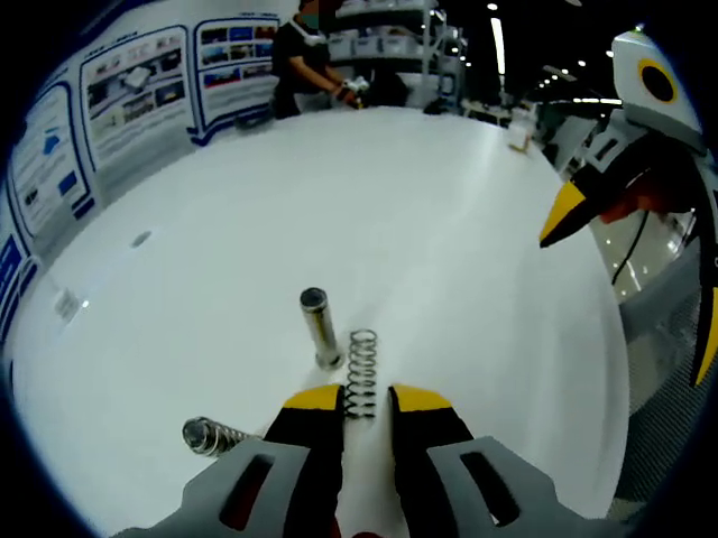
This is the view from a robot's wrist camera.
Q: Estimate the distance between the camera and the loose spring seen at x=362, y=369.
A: Roughly 12.6 centimeters from the viewpoint.
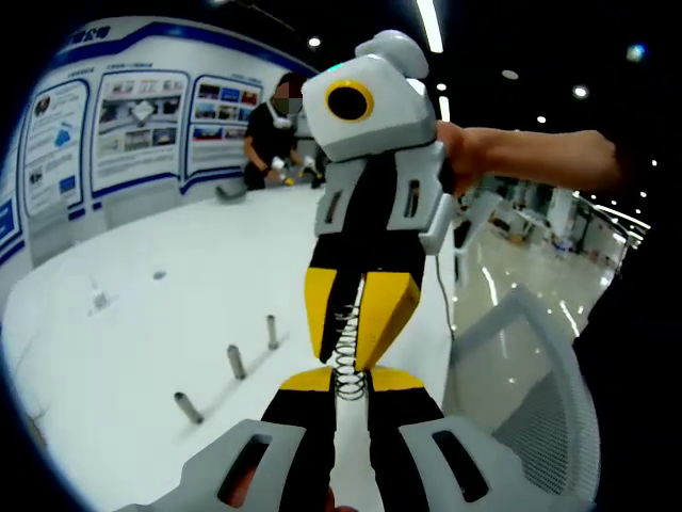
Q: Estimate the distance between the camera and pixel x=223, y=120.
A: Roughly 179.6 centimeters from the viewpoint.
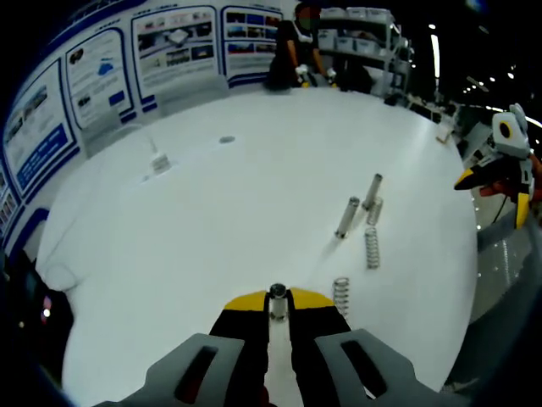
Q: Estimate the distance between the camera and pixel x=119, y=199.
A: Roughly 26.5 centimeters from the viewpoint.
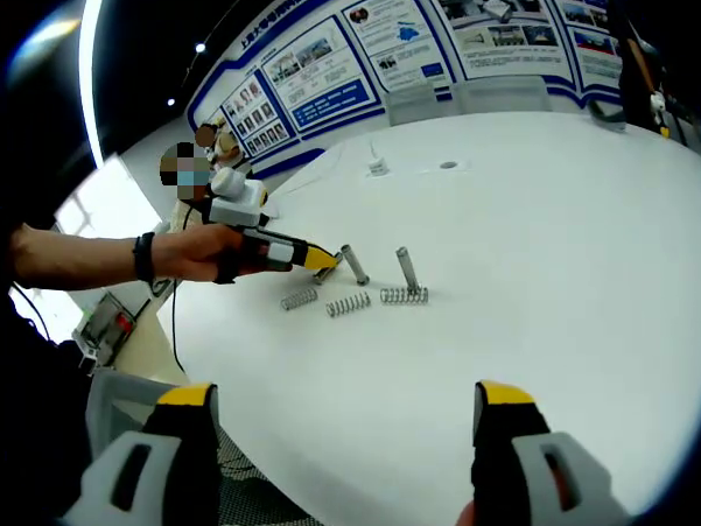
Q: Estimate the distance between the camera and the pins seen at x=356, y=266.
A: Roughly 28.9 centimeters from the viewpoint.
